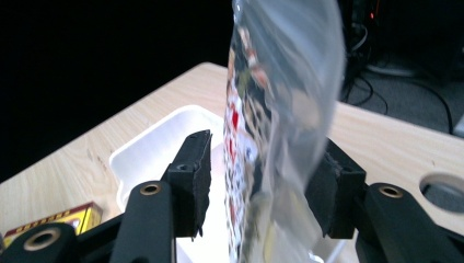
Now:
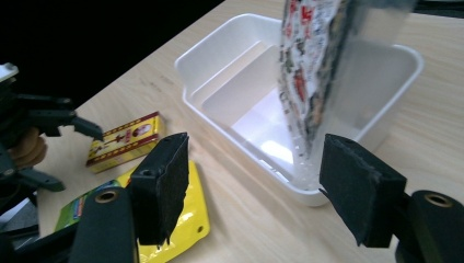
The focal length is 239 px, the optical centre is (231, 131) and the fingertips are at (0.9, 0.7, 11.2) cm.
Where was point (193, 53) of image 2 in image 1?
[132, 147]
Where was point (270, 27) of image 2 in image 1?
[217, 122]
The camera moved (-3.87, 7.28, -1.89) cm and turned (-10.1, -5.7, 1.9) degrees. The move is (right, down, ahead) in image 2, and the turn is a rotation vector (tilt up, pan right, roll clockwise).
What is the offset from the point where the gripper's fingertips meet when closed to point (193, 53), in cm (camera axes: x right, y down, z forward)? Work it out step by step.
In image 1: (132, 147)
Lens distortion: small
Corrected for the turn = (132, 147) rotated by (10.1, 5.7, -1.9) degrees = (159, 108)
Disparity in y = 108 - 53 = 55 px
Pixels from centre = 108 - 131 = -23 px
Depth = (focal length * move down - pixels from centre * move ahead) / disparity = (239 * 7.28 - (-23) * (-1.89)) / 55 = (1739.92 - 43.47) / 55 = 1696.45 / 55 = 30.8 cm
Right of the camera = (x - centre x) * depth / focal length = (193 - 231) * 30.8 / 239 = -4.9 cm
Down from the camera = (y - centre y) * depth / focal length = (53 - 131) * 30.8 / 239 = -10.1 cm
From the fingertips = (right, down, depth) - fingertips = (-4.9, -10.1, 30.8) - (0.9, 0.7, 11.2) = (-5.8, -10.8, 19.6) cm
Would the fingertips close on that exact spot? no
